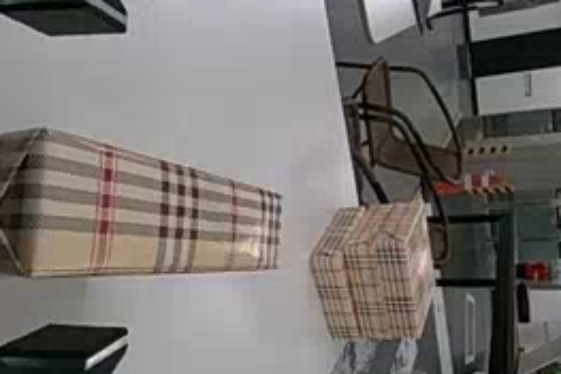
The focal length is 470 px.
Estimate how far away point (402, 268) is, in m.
0.426
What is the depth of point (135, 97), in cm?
25.5
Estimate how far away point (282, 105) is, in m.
0.415
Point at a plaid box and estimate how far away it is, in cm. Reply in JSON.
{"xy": [148, 216], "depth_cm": 11.6}
